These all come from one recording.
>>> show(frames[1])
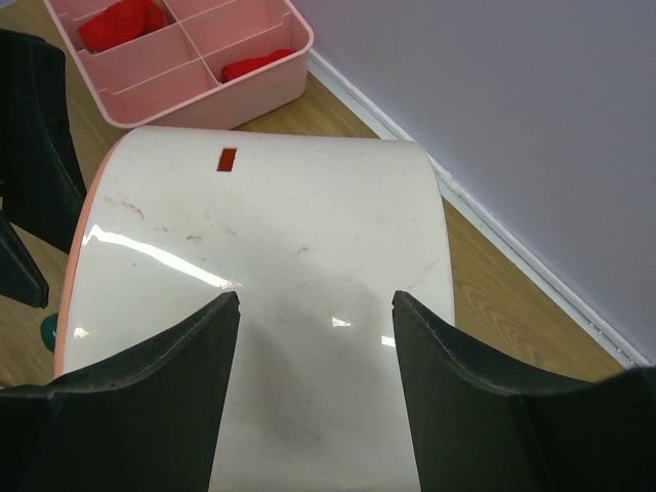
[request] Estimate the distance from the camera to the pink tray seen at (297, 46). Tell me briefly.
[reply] Looks like 46.4 centimetres.
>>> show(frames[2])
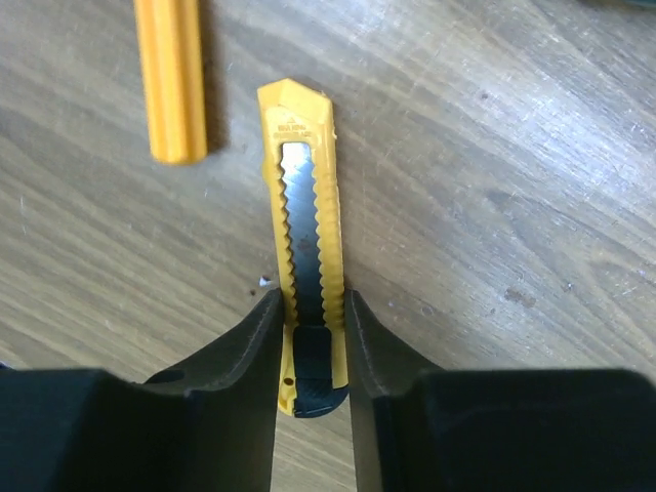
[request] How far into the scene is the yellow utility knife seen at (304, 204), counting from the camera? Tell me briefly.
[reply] Somewhere near 12.8 centimetres.
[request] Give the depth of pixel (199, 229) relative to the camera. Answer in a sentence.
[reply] The camera is 14.6 centimetres from pixel (199, 229).
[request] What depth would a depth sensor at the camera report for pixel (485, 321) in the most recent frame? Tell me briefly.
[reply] About 14.9 centimetres from the camera.
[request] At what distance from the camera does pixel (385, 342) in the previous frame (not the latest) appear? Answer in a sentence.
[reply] Pixel (385, 342) in the previous frame (not the latest) sits about 17.0 centimetres away.
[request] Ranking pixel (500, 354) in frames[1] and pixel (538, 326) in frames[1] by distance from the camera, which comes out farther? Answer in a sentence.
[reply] That would be pixel (538, 326) in frames[1].
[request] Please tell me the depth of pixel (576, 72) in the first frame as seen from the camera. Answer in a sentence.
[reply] The camera is 29.6 centimetres from pixel (576, 72) in the first frame.
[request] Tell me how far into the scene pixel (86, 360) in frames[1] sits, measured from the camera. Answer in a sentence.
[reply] That's 15.8 centimetres.
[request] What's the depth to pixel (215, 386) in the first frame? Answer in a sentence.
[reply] The camera is 11.8 centimetres from pixel (215, 386) in the first frame.
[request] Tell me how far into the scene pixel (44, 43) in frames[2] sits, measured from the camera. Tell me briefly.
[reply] About 12.7 centimetres from the camera.
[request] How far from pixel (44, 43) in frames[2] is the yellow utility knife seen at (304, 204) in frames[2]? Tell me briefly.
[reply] About 9.8 centimetres apart.
